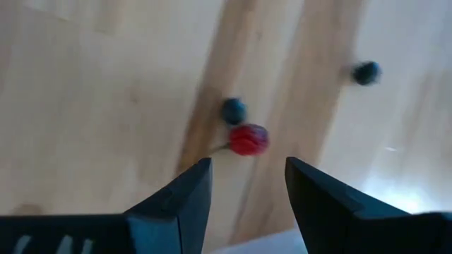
**Question:** Distance from the jaw tips to the cherry located at (x=248, y=138) along the approach axis? Use a full sentence.
**Answer:** The along-axis distance from the fingertips to the cherry located at (x=248, y=138) works out to 1.8 centimetres.

